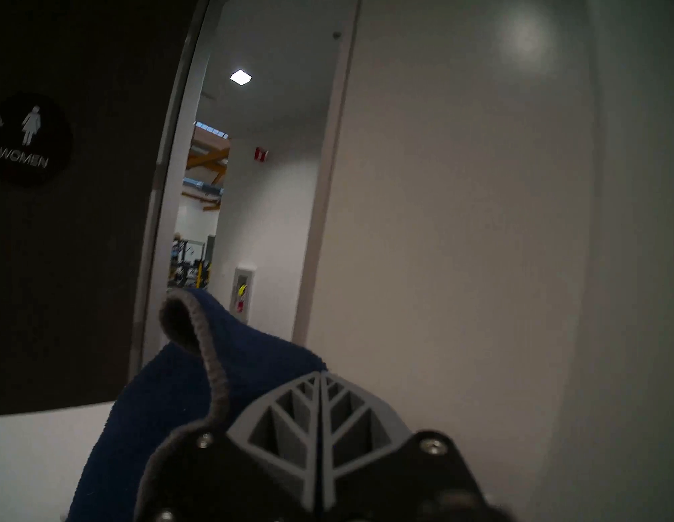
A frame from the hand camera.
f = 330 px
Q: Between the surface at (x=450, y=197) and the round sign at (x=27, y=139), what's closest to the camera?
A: Out of the surface at (x=450, y=197) and the round sign at (x=27, y=139), closest to the camera is the surface at (x=450, y=197).
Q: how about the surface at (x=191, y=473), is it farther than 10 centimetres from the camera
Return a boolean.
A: False
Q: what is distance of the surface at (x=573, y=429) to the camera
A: Seen from the camera, the surface at (x=573, y=429) lies at a depth of 35.8 centimetres.
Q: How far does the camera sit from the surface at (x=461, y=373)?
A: In camera coordinates, the surface at (x=461, y=373) has a depth of 46.0 centimetres.
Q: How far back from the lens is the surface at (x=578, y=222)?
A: By my estimate, the surface at (x=578, y=222) is 40.6 centimetres from the camera.
